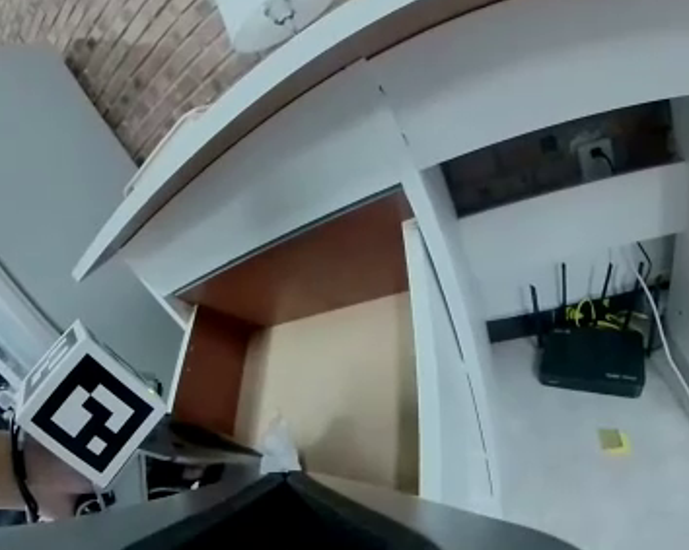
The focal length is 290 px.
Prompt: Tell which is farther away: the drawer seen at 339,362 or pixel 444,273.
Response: The drawer seen at 339,362

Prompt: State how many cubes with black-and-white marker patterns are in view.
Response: There is one cube with marker patterns.

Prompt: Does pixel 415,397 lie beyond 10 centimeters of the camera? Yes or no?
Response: Yes

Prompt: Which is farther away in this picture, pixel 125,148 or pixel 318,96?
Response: Pixel 125,148

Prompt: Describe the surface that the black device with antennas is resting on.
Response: It is resting on a pale, flat surface beside the white furniture.

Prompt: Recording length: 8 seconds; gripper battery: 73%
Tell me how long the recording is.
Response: The recording is 8 seconds long.

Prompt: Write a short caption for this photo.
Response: Gripper reaching into an open drawer

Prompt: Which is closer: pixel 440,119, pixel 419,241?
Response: Pixel 440,119

